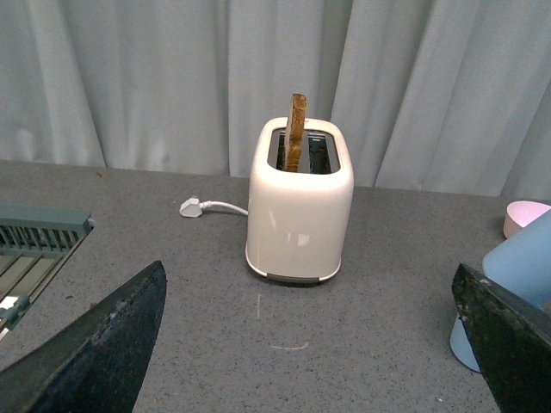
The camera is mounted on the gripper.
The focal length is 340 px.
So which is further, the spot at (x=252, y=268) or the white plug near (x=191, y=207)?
the white plug near (x=191, y=207)

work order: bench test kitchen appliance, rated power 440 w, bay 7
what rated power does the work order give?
440 w

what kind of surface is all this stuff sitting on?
a flat grey surface

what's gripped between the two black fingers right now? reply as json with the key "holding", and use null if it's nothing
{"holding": null}

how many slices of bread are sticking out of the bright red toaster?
the toaster is actually white, not red, and one slice is sticking out of it.

